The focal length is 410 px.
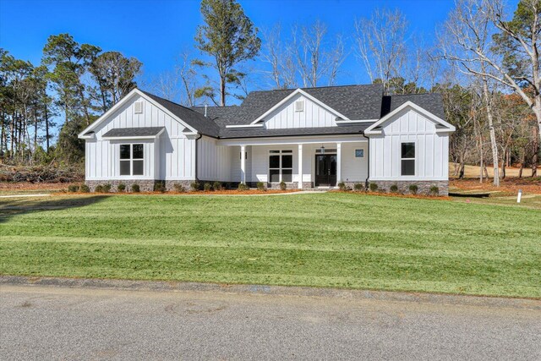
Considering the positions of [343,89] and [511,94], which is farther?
[511,94]

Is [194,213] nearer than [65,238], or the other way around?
[65,238]

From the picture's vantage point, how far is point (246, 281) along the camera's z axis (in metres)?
6.25

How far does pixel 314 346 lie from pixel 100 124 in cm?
2176

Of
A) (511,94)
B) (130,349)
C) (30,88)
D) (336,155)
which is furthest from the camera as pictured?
(30,88)

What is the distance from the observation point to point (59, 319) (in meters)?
4.84

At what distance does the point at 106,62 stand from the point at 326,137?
31536 mm

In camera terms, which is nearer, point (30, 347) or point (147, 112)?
point (30, 347)

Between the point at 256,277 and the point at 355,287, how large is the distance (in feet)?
5.05

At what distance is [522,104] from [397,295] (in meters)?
35.5

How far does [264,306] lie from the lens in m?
5.27

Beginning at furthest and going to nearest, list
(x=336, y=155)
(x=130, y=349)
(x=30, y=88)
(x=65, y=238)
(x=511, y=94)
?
(x=30, y=88) → (x=511, y=94) → (x=336, y=155) → (x=65, y=238) → (x=130, y=349)

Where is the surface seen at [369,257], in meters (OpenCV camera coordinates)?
(1.87, 1.45, 7.79)

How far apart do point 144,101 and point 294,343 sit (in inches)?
818

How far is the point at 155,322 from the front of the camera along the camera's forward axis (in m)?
4.71

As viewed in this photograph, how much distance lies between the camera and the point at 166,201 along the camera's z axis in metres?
15.1

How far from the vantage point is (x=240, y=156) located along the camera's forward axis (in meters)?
24.9

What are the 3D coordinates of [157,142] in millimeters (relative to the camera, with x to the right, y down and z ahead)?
(-5899, -1988, 21562)

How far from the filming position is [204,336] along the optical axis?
4.27 meters

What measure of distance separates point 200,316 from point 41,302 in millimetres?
2312

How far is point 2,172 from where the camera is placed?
2708cm

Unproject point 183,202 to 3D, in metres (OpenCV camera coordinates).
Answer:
(-3.14, 0.79, 14.79)

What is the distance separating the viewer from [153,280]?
6449 mm
